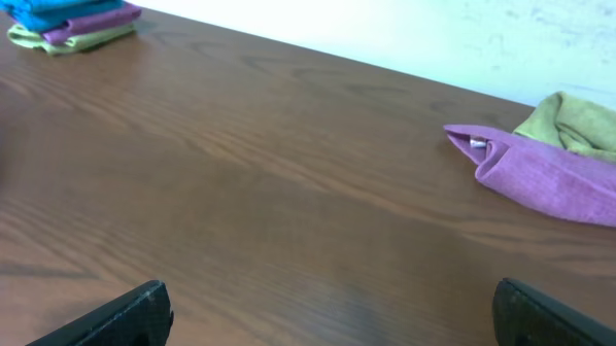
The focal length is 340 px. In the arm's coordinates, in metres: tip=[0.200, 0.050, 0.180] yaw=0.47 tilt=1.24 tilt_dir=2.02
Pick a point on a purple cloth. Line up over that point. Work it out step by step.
Purple cloth: pixel (584, 189)
Going straight down, the gripper lands: below the picture
Gap right in the picture ≈ 0.312 m
Gap up in the picture ≈ 0.233 m
Picture right, in the arm's axes = (cos(yaw), sin(yaw)) = (cos(0.47), sin(0.47)) = (0.892, 0.453)
Picture up, in the arm's axes = (-sin(yaw), cos(yaw)) = (-0.453, 0.892)
Move = gap right × picture right + gap up × picture up = 0.312 × (0.892, 0.453) + 0.233 × (-0.453, 0.892) = (0.173, 0.349) m
Goal = tip + move = (0.200, 0.050) + (0.173, 0.349) = (0.373, 0.399) m
Distance to move = √(0.173² + 0.349²) = 0.390 m
Lined up before moving (within 0.02 m)? 0.390 ≥ 0.02, so no
